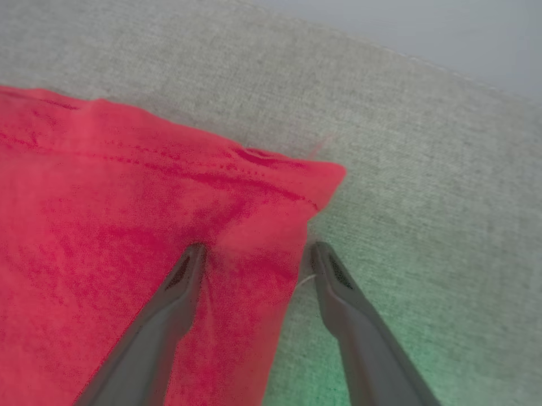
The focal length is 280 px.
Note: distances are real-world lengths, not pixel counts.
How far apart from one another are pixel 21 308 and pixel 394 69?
186mm

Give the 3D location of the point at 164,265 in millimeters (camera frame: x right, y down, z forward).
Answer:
(-39, 23, 100)

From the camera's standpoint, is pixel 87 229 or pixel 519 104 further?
pixel 519 104

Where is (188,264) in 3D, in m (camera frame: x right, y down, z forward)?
(-0.028, 0.021, 0.092)

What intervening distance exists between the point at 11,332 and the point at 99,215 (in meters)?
0.052

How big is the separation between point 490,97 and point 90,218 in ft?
0.587

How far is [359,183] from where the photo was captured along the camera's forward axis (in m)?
0.128

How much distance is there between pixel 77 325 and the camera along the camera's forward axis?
0.094 meters

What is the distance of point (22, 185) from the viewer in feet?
0.328

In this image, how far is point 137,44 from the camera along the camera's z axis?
0.439 feet

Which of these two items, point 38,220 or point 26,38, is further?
point 26,38

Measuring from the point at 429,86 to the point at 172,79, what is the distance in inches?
4.78

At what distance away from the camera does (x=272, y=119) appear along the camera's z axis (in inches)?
5.13

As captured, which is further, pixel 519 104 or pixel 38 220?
pixel 519 104

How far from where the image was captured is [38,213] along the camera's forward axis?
0.329ft

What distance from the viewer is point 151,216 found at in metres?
0.102

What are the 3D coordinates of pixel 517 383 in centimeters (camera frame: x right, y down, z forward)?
(10.0, 7.4, 11.4)

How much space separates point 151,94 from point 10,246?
0.288 feet

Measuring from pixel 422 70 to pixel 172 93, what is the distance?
119mm

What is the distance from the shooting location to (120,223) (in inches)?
4.04

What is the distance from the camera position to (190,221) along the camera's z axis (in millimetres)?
101
